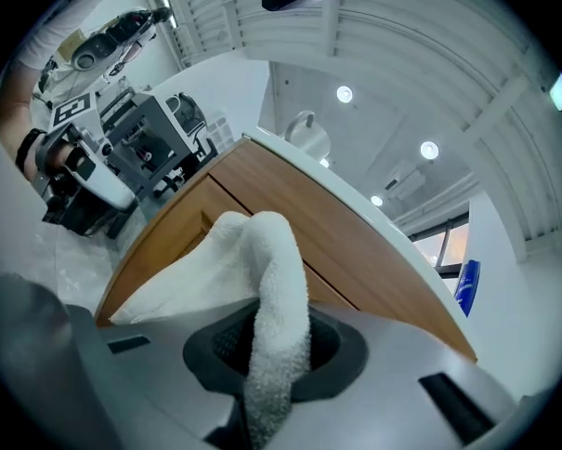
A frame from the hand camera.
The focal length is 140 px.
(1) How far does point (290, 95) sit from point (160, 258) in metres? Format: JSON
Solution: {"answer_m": 6.34}
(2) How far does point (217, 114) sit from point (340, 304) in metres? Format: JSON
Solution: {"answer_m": 4.58}
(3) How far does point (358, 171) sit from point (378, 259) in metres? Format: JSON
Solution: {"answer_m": 7.34}
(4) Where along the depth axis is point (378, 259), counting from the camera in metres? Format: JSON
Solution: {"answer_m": 0.12}
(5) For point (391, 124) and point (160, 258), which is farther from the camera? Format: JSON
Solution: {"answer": "point (391, 124)"}
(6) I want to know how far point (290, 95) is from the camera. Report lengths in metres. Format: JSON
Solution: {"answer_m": 4.09}
